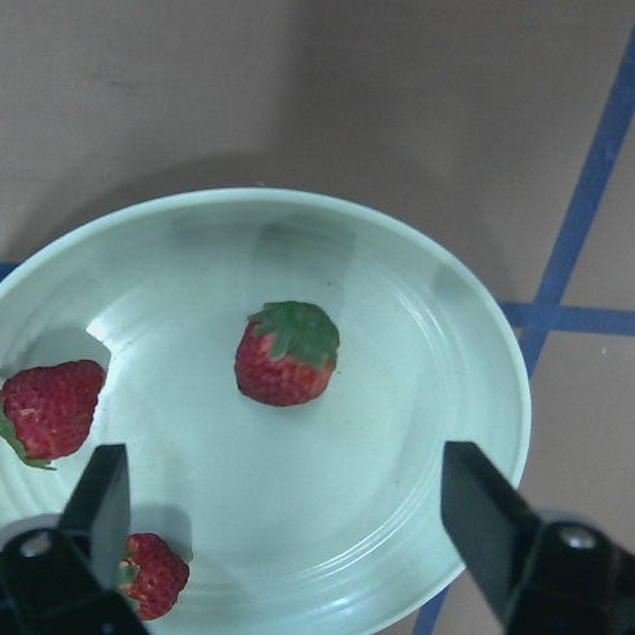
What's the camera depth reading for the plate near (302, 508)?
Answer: around 24.0 centimeters
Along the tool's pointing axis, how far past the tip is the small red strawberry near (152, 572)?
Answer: around 5.3 centimeters
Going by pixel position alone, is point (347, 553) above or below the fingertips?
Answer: below
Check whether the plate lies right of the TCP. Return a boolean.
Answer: true
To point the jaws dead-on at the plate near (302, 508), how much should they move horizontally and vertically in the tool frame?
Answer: right by 1.1 centimeters, down by 5.2 centimeters
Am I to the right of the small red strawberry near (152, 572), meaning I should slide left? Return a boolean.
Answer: true
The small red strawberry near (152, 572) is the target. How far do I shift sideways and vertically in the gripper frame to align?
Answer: left by 4.5 centimeters, down by 6.8 centimeters
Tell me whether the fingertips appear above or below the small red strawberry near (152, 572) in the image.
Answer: above
